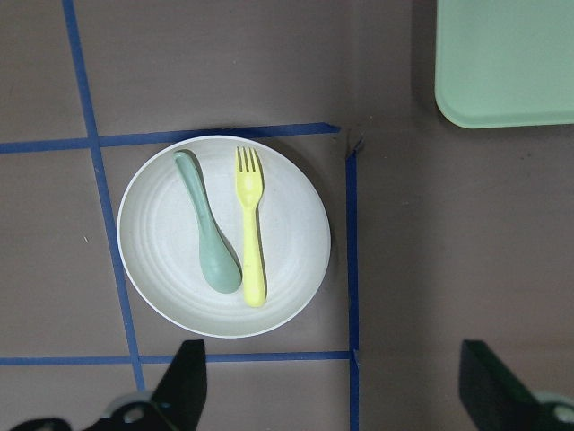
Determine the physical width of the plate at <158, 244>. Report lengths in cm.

20.1 centimeters

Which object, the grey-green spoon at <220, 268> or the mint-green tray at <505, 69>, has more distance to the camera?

the grey-green spoon

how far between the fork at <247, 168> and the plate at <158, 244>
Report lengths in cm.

12.3 centimeters

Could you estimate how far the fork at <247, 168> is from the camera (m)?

0.391 meters

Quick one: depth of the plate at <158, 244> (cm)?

42.1 centimeters

